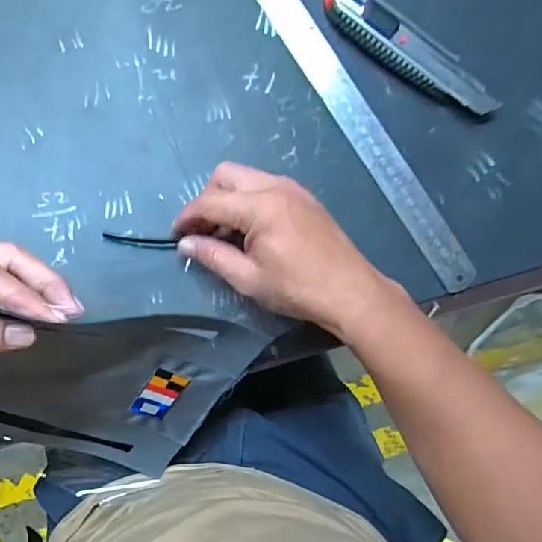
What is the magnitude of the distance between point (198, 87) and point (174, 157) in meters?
0.059

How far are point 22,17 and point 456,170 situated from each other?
37.2 centimetres

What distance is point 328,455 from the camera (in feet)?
1.505

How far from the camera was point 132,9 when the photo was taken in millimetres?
414

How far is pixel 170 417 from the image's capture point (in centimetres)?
37.9

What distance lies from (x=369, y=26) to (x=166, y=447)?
37.6cm

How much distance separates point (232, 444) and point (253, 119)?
282mm

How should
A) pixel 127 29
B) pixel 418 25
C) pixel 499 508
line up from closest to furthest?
pixel 499 508 → pixel 127 29 → pixel 418 25

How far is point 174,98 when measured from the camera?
1.345 ft

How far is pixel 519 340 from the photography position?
136.1 cm

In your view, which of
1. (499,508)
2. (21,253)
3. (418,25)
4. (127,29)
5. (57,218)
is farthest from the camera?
(418,25)

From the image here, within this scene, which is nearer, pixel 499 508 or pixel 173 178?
pixel 499 508

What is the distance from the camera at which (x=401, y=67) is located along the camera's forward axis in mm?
448

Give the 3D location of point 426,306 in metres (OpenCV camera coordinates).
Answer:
(0.122, 0.036, 0.437)

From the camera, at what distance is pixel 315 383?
0.556 m

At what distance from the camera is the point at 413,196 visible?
0.445 m

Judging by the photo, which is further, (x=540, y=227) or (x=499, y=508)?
(x=540, y=227)

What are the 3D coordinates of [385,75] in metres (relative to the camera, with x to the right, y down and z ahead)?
(0.082, -0.149, 0.454)

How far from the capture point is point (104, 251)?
14.76 inches

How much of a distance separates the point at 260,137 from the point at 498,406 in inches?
10.35

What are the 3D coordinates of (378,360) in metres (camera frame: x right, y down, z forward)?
(0.066, 0.062, 0.329)

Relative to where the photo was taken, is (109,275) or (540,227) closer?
(109,275)

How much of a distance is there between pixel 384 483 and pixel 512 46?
38.6 cm
